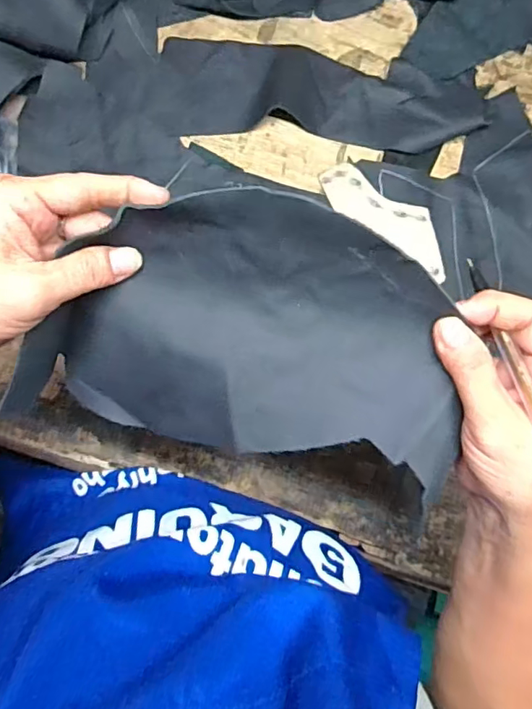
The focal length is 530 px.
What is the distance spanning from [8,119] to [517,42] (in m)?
0.462

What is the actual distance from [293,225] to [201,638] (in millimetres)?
198

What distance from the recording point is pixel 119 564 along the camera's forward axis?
28.8 centimetres

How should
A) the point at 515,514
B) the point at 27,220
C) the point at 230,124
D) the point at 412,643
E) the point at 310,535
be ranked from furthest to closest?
the point at 230,124 > the point at 310,535 > the point at 412,643 > the point at 515,514 > the point at 27,220

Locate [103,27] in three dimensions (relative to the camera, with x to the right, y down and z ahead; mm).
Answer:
(-140, -283, 435)

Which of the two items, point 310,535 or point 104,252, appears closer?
point 104,252

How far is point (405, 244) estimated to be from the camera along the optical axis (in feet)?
1.491

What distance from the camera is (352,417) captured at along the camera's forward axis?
261 mm

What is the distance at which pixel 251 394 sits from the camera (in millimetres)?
267

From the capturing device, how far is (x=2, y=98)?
0.417 metres

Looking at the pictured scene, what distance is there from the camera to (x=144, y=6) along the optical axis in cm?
44.2

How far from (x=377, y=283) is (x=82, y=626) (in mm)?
207

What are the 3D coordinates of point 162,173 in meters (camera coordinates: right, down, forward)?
(-0.089, -0.157, 0.445)

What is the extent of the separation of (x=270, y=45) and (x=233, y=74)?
44 millimetres

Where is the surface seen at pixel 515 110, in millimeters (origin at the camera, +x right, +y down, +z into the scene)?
(228, -223, 476)

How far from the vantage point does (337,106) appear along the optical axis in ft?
1.502

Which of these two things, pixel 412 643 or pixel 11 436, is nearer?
pixel 412 643

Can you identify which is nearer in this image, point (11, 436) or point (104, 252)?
point (104, 252)

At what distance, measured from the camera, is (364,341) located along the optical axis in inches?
10.27

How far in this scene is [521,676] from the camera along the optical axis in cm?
30.5

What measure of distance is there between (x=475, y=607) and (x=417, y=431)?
0.402ft

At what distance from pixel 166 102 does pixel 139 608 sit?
15.51 inches

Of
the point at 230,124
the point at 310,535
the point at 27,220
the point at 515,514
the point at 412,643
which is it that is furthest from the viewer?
the point at 230,124
